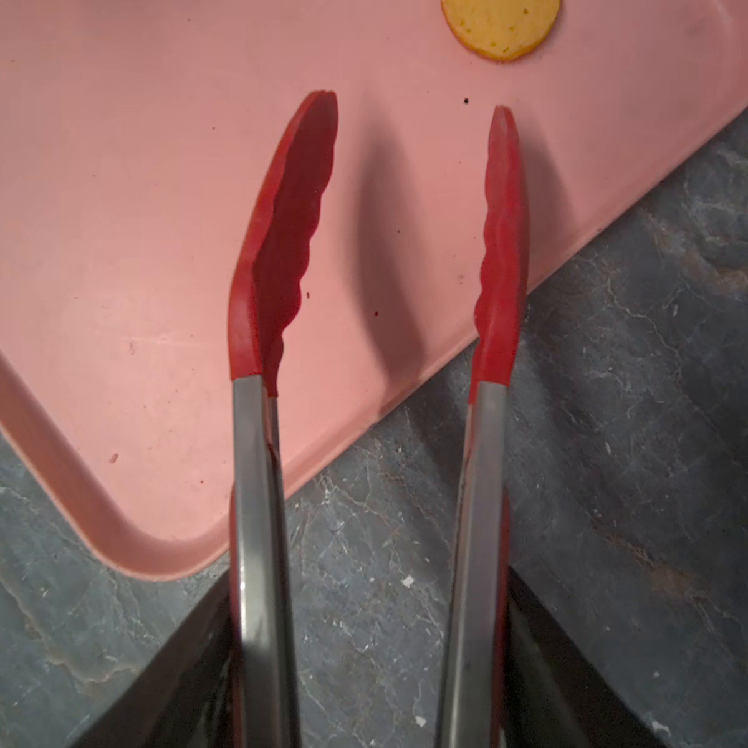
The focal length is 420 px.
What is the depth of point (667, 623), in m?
0.165
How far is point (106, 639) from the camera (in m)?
0.168
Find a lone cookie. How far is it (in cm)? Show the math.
Position in the image: (500, 29)
Edges: (452, 31), (550, 31)
Apparent size = 550 - 452 = 98 px
True size ~ 3.5 cm
Distance from the camera = focal length * true size / apparent size = 420 * 3.5 / 98 = 15.0 cm
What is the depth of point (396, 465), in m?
0.165
